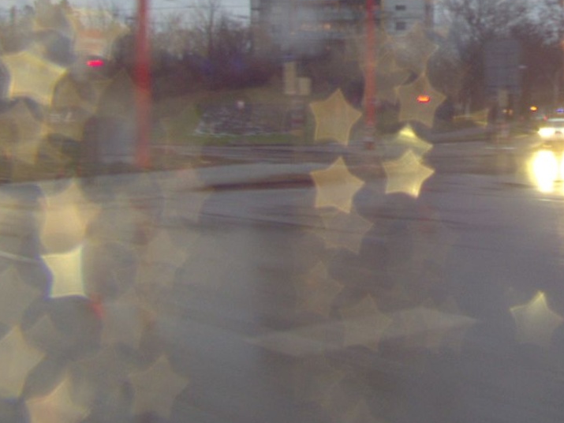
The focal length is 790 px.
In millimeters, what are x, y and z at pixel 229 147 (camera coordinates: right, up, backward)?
(-3724, 4672, -59363)

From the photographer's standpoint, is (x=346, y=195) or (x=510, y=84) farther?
(x=510, y=84)

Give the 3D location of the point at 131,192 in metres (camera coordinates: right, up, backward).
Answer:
(-3.21, 0.45, -17.89)

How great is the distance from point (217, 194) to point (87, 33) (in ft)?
16.8

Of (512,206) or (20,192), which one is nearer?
(512,206)

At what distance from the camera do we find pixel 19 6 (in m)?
17.9

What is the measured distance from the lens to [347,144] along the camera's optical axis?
201 ft

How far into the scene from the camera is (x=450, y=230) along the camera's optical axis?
10222mm

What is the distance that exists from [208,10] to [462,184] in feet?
198

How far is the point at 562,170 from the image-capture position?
1675 inches

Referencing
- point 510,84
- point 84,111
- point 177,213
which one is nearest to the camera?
point 177,213

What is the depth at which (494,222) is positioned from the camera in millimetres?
10789

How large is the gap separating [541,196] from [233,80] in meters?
63.7

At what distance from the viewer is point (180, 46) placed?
80.7 metres

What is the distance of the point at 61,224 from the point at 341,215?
419 centimetres

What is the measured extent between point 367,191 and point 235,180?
5.67m

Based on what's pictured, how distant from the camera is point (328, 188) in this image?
17339 mm

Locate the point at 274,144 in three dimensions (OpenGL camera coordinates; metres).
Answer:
(-0.45, 4.95, -60.35)

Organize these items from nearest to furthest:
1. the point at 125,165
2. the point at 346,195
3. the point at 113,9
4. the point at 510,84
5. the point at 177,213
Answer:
1. the point at 177,213
2. the point at 346,195
3. the point at 113,9
4. the point at 125,165
5. the point at 510,84

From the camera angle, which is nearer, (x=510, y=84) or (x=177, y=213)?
(x=177, y=213)

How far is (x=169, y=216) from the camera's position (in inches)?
498

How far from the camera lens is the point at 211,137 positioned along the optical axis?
6454cm

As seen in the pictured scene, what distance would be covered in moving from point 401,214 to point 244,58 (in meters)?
68.4
